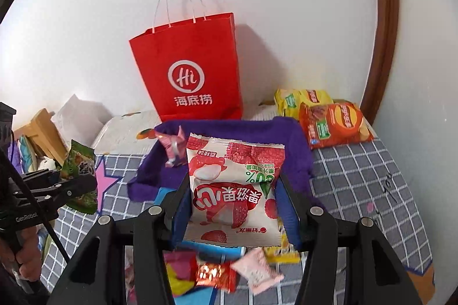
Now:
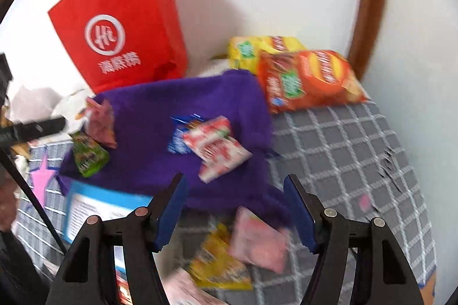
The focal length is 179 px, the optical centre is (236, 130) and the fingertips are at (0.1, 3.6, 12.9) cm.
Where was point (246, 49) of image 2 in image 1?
[291, 101]
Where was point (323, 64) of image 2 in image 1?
[343, 114]
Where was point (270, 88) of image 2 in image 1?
[310, 132]
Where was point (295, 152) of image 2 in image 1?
[324, 174]
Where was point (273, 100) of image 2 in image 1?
[311, 140]
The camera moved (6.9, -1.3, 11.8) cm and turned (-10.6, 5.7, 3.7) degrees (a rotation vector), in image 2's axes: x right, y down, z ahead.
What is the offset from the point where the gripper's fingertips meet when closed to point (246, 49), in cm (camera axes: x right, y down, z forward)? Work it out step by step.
In image 1: (291, 101)
Lens distortion: too large to triangulate
Depth by eye ≈ 31.3 cm
Right of the camera ≈ 2.0 cm
Down from the camera ≈ -15.4 cm
From the fingertips = (right, down, depth) - fingertips = (2.0, -15.4, 31.3) - (0.1, 3.6, 12.9) = (1.9, -19.0, 18.4) cm
If I closed now, would that point be between the fingertips? no
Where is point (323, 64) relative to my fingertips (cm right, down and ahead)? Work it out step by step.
In image 1: (343, 114)
Lens distortion: too large to triangulate
Depth by eye ≈ 26.0 cm
Right of the camera ≈ 14.6 cm
Down from the camera ≈ -11.1 cm
From the fingertips = (right, down, depth) - fingertips = (14.6, -11.1, 26.0) - (0.1, 3.6, 12.9) = (14.5, -14.7, 13.1) cm
If I closed now, would that point be between the fingertips? no
